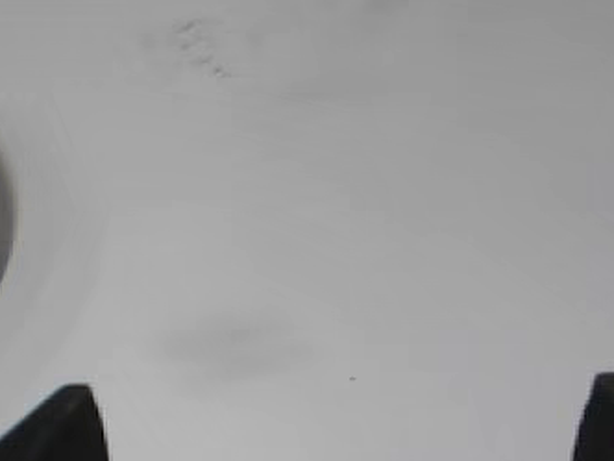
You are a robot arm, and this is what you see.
Seen from the camera, the spot at pixel (196, 224) lies at a depth of 42 centimeters.
The 3D distance between the spot at pixel (196, 224) and the spot at pixel (110, 310) comes to 6 centimeters.
Between the spot at pixel (257, 311) and the spot at pixel (470, 43), the nearer to the camera turns out to be the spot at pixel (257, 311).
In this photo, of the spot at pixel (137, 132) and the spot at pixel (485, 326), the more distant one is the spot at pixel (137, 132).
The distance between the lens and the spot at pixel (309, 19) is 49 centimeters.
The spot at pixel (110, 310) appears at a camera distance of 40 centimeters.
